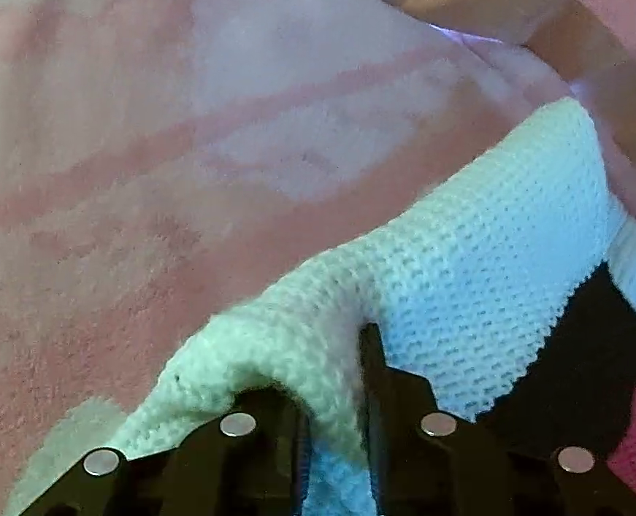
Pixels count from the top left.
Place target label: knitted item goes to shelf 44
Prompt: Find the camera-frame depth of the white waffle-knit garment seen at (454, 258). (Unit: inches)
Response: 4.9

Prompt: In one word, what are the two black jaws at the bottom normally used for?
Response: Gripping

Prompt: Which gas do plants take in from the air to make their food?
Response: Carbon dioxide

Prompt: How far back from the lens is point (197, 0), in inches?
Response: 6.2

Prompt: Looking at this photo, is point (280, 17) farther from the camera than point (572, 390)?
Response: Yes.

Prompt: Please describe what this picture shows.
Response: A black gripper is pinching a pale knitted cloth that has black and bright pink areas near it, over a soft pink patterned fabric.

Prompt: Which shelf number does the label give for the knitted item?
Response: The label says shelf 44.

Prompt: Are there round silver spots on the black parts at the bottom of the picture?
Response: Yes, there are.

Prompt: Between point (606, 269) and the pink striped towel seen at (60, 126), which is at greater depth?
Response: point (606, 269)

